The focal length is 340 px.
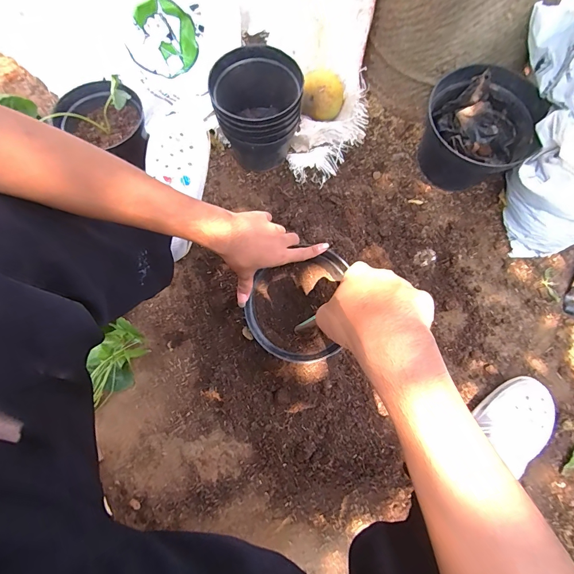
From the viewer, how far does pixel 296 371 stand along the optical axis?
600 mm

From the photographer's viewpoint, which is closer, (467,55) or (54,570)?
(54,570)

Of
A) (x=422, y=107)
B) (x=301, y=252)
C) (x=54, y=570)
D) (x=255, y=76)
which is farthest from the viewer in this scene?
(x=422, y=107)

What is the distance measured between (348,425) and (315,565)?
0.731 ft

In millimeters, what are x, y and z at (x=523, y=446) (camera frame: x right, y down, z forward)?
(393, 266, 559)

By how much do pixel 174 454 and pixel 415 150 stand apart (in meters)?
0.837

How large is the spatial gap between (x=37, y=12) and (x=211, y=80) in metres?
0.762

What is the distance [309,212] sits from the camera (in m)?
0.711

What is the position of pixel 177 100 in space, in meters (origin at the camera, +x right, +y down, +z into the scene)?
(-0.260, -0.441, 0.795)

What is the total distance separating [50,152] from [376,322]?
0.275 meters

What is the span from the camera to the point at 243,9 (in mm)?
860

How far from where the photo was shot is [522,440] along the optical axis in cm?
56.2

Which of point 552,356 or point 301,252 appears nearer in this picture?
point 301,252

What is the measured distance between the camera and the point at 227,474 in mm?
587

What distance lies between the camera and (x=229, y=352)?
607 mm

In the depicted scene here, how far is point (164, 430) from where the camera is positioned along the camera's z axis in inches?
23.93

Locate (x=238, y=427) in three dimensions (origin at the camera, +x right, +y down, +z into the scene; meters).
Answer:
(-0.088, 0.255, 0.611)

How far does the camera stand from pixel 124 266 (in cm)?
41.3

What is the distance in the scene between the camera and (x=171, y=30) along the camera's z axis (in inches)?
32.47

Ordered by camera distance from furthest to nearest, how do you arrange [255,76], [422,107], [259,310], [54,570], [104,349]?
[422,107], [255,76], [104,349], [259,310], [54,570]

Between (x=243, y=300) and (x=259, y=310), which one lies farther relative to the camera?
(x=259, y=310)

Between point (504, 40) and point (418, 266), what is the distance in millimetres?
467

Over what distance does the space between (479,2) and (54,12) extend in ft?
3.709
